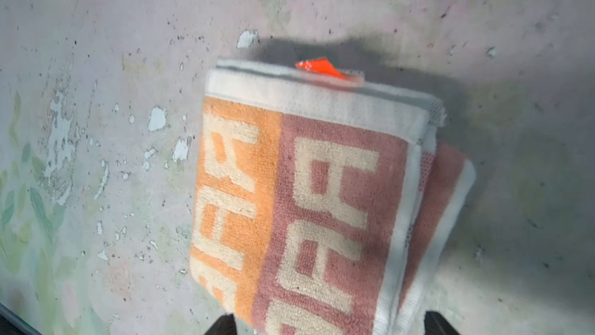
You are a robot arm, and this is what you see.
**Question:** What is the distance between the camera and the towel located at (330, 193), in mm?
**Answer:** 127 mm

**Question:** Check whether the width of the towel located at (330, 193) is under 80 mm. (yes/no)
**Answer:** no

